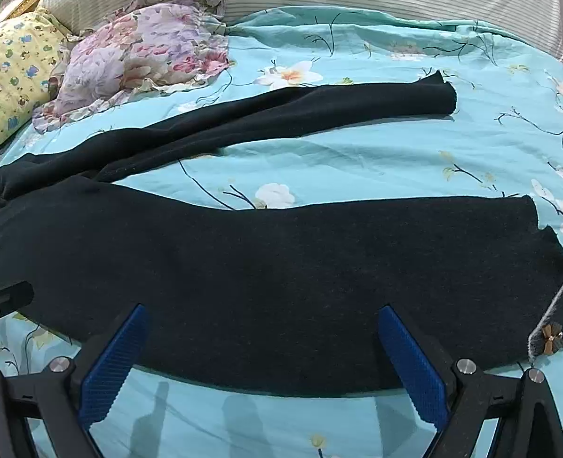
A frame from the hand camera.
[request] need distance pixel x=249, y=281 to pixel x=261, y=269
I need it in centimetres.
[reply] 1.0 centimeters.
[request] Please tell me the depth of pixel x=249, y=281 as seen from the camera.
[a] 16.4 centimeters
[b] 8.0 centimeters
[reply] a
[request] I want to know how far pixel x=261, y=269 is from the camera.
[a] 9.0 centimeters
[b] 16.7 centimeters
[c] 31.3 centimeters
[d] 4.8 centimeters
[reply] b
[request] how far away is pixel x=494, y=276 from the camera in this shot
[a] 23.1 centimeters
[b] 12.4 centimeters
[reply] b
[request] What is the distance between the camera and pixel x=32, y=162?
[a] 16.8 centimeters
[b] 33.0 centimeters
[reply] b
